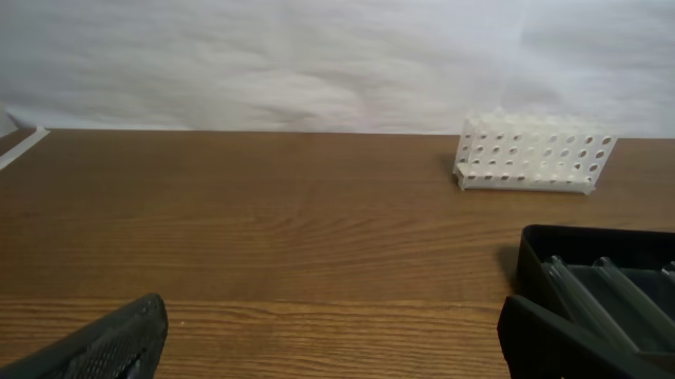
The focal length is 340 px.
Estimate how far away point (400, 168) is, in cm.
51.9
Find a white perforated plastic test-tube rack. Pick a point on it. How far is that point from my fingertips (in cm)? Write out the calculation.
Where the fingertips would meet: pixel (331, 316), depth ≈ 9.6 cm
White perforated plastic test-tube rack: pixel (523, 152), depth ≈ 44.3 cm
Forward = object depth − fingertip depth = 44.3 − 9.6 = 34.7 cm
Right of the fingertips ≈ 25.2 cm
Down from the fingertips ≈ -8.6 cm
Total distance = √(forward² + right² + down²) = √(34.7² + 25.2² + (-8.6)²) = 43.7 cm
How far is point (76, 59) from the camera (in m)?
0.572
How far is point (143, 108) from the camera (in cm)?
61.6
